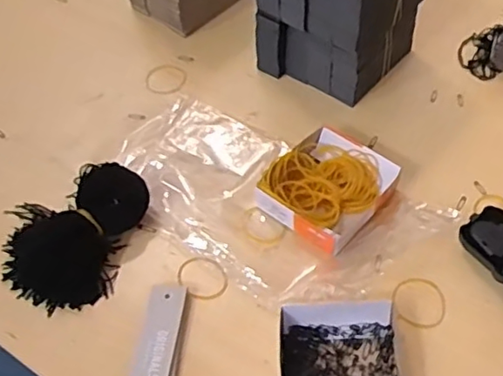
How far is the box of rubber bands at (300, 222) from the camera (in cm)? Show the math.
Edges: (262, 173), (354, 236)
Actual size ≈ 11.0 cm
Apparent size = √((354 - 262)² + (236 - 173)²) = 112 px
Focal length ≈ 560 px
Distance from the camera = focal length · actual size / apparent size = 560 · 11.0 / 112 = 55.0 cm
